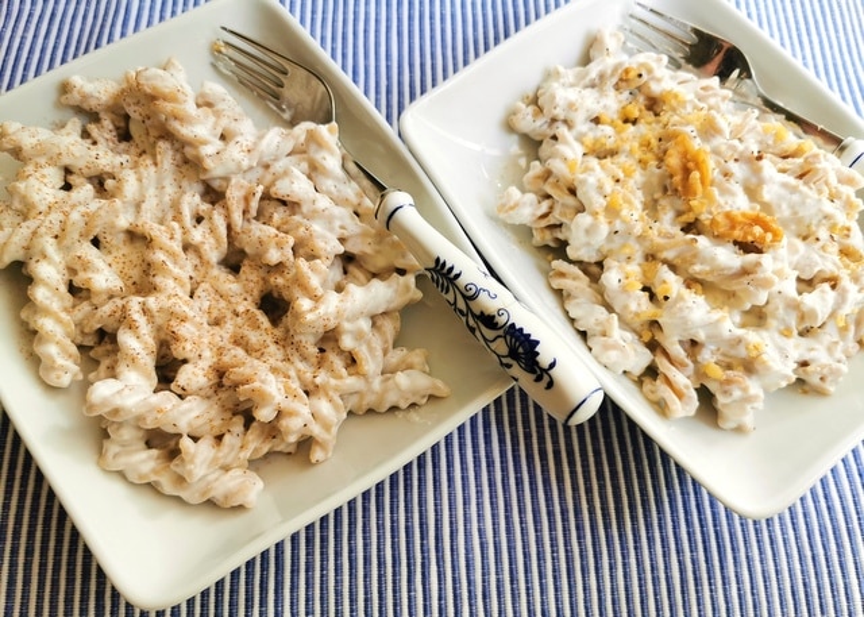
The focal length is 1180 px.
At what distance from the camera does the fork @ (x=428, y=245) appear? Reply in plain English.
That's 17.2 in.
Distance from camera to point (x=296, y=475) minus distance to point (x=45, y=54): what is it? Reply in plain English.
Estimated -4.9 in.
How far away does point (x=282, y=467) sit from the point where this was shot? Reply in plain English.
Point (x=282, y=467) sits about 17.2 in away.
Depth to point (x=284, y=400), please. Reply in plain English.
About 16.7 in.
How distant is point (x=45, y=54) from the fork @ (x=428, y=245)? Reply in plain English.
roughly 9.3 in
